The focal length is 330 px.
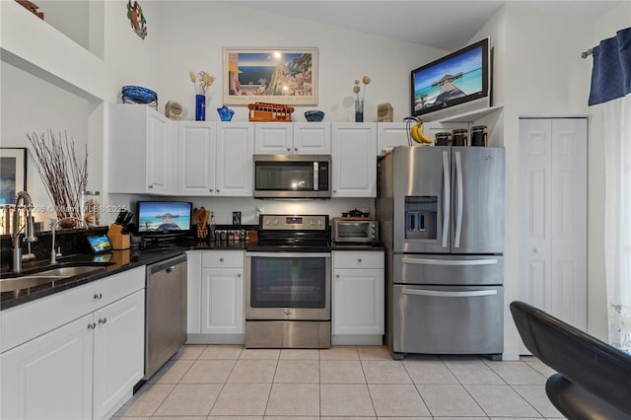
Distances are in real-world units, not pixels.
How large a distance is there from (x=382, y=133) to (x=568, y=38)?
5.60ft

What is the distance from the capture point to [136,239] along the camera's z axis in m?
3.06

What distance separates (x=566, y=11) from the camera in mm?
2699

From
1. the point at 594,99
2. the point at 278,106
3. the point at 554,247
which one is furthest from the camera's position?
the point at 278,106

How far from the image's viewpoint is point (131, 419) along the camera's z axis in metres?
1.96

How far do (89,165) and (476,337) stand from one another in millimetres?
3595

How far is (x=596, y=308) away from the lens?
270 centimetres

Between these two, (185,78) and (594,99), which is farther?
(185,78)

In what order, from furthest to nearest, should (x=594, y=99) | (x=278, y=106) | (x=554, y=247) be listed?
(x=278, y=106)
(x=554, y=247)
(x=594, y=99)

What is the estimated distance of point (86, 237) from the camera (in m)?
2.55

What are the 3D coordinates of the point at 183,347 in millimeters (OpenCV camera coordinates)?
(-1202, 1256, 2984)

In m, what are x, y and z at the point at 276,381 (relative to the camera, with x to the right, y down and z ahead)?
(-0.29, 1.26, 2.41)

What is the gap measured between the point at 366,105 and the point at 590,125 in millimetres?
2028

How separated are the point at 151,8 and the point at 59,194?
87.5 inches

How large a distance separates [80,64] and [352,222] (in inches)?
103

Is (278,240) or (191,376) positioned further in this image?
(278,240)

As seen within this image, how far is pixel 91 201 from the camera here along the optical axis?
271 centimetres

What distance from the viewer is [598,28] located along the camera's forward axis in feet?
8.87

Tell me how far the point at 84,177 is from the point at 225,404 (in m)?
2.15

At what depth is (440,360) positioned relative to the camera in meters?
2.80

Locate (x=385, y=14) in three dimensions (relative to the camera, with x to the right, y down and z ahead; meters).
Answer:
(0.70, -1.94, 3.24)

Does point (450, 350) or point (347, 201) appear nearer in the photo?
point (450, 350)

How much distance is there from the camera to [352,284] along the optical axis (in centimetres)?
301
